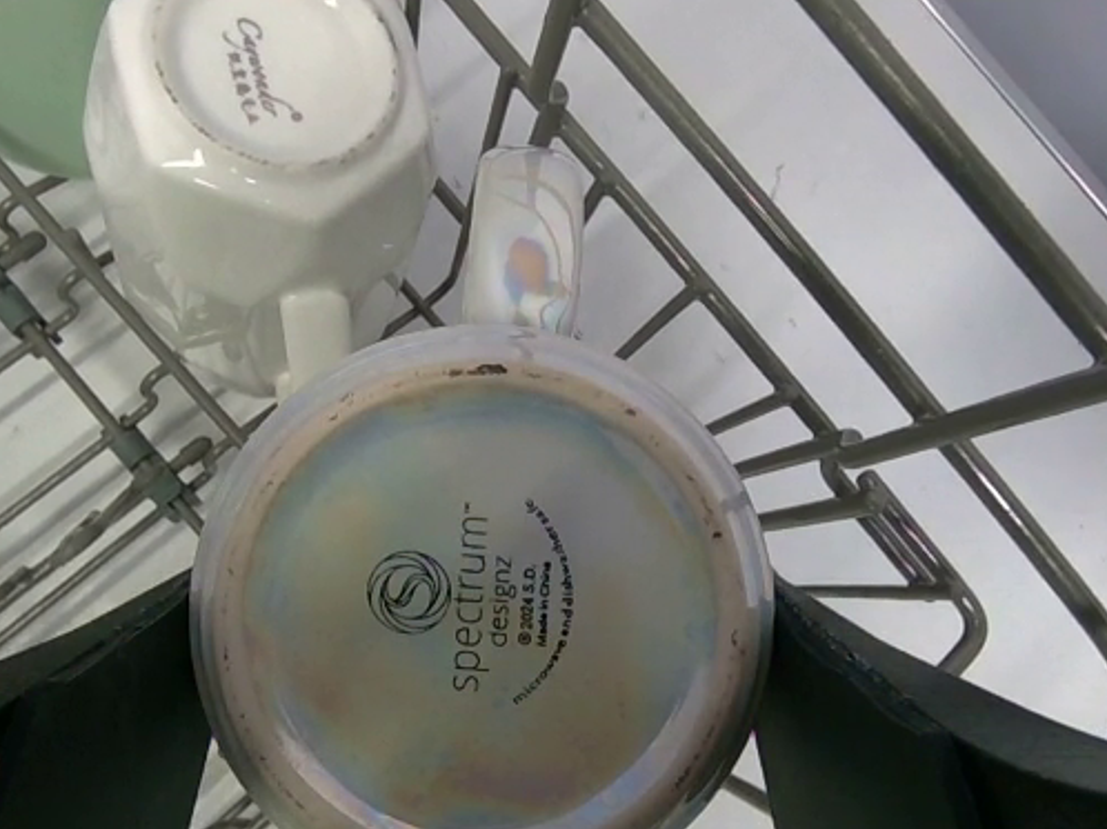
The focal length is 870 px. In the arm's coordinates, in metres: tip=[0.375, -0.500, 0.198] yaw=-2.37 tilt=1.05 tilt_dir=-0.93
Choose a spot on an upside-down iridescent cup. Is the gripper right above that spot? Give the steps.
Upside-down iridescent cup: at (483, 618)
Where the gripper would land: (489, 591)
Error right in the picture ≈ -0.005 m
Error up in the picture ≈ -0.005 m
Picture right, in the arm's axes = (cos(yaw), sin(yaw)) = (cos(-2.37), sin(-2.37)) = (-0.717, -0.697)
Picture up, in the arm's axes = (-sin(yaw), cos(yaw)) = (0.697, -0.717)
Move = error right × picture right + error up × picture up = -0.005 × (-0.717, -0.697) + (-0.005) × (0.697, -0.717) = (0.000, 0.007) m
Goal = tip + move = (0.375, -0.500) + (0.000, 0.007) = (0.375, -0.493) m
Length of the move = √(0.000² + 0.007²) = 0.007 m
Lined up (within 0.02 m)? 0.007 < 0.02, so yes
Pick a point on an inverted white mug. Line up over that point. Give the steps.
Inverted white mug: at (261, 116)
Where the gripper would land: (489, 591)
Error right in the picture ≈ -0.043 m
Error up in the picture ≈ 0.092 m
Picture right, in the arm's axes = (cos(yaw), sin(yaw)) = (cos(-2.37), sin(-2.37)) = (-0.717, -0.697)
Picture up, in the arm's axes = (-sin(yaw), cos(yaw)) = (0.697, -0.717)
Move = error right × picture right + error up × picture up = -0.043 × (-0.717, -0.697) + 0.092 × (0.697, -0.717) = (0.095, -0.036) m
Goal = tip + move = (0.375, -0.500) + (0.095, -0.036) = (0.470, -0.536) m
Length of the move = √(0.095² + (-0.036)²) = 0.102 m
Lined up before moving (within 0.02 m)? 0.102 ≥ 0.02, so no
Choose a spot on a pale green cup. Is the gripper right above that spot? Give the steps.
Pale green cup: at (5, 36)
Where the gripper would land: (489, 591)
Error right in the picture ≈ -0.114 m
Error up in the picture ≈ 0.140 m
Picture right, in the arm's axes = (cos(yaw), sin(yaw)) = (cos(-2.37), sin(-2.37)) = (-0.717, -0.697)
Picture up, in the arm's axes = (-sin(yaw), cos(yaw)) = (0.697, -0.717)
Move = error right × picture right + error up × picture up = -0.114 × (-0.717, -0.697) + 0.140 × (0.697, -0.717) = (0.179, -0.021) m
Goal = tip + move = (0.375, -0.500) + (0.179, -0.021) = (0.554, -0.521) m
Length of the move = √(0.179² + (-0.021)²) = 0.180 m
Lined up (within 0.02 m)? 0.180 ≥ 0.02, so no
